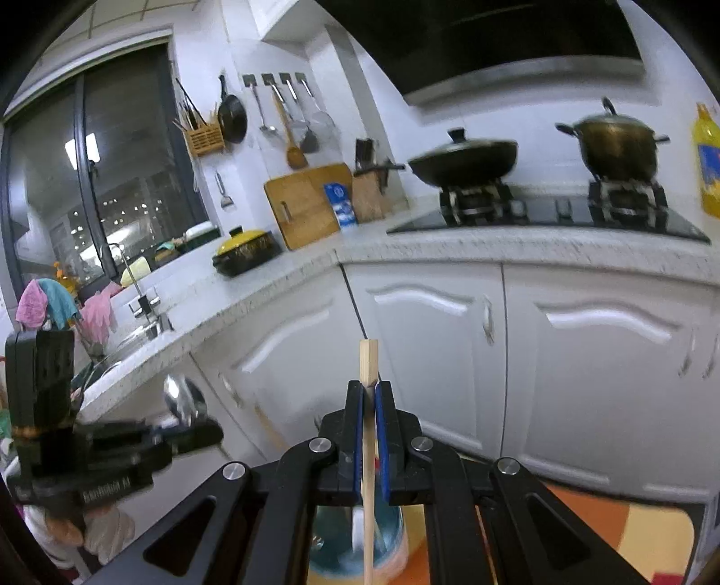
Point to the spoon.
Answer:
(182, 400)

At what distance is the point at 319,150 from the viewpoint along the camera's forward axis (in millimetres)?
994

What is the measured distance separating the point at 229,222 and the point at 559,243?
3.786 ft

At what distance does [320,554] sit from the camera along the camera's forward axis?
0.688ft

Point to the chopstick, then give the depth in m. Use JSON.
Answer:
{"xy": [369, 360], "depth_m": 0.128}

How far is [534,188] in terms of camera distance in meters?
0.75

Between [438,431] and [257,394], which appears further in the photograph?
[438,431]

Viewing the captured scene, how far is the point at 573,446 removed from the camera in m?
0.50

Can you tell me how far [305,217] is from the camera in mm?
973

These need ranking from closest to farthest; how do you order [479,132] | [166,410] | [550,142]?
[166,410]
[550,142]
[479,132]

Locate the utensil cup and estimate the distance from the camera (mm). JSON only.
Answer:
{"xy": [341, 549], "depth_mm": 217}

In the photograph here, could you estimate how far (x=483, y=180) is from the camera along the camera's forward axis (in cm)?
60.7

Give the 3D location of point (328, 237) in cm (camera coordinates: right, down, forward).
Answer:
(-12.6, -30.3, 100.3)

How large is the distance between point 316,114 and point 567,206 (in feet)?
3.32

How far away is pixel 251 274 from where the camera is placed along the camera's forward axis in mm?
831

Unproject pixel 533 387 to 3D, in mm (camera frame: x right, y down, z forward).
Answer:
(385, 155, 529)

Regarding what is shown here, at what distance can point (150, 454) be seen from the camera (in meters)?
0.11

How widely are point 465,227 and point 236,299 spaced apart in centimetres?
52.6

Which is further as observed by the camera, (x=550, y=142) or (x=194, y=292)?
(x=194, y=292)

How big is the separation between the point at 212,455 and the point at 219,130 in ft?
3.85
